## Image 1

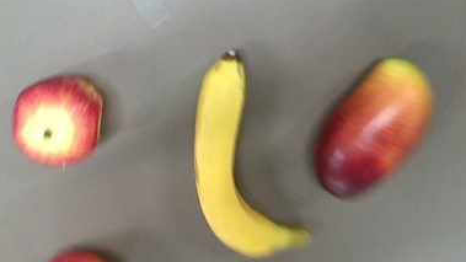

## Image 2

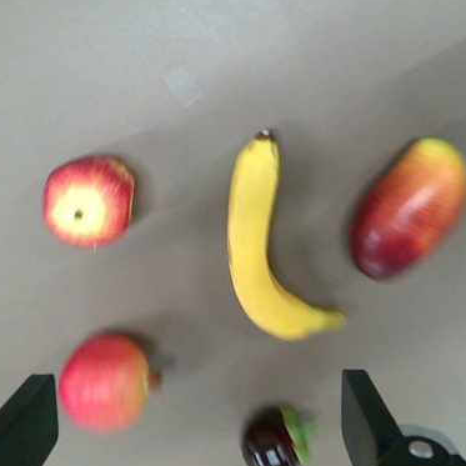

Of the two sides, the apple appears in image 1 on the left.
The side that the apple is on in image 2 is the left.
